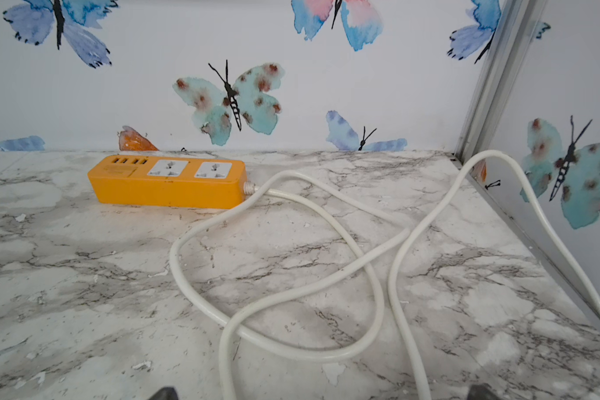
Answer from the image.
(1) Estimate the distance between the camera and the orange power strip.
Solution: approximately 308 millimeters
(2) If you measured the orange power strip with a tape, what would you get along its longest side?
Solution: approximately 164 millimeters
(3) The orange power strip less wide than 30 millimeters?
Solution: no
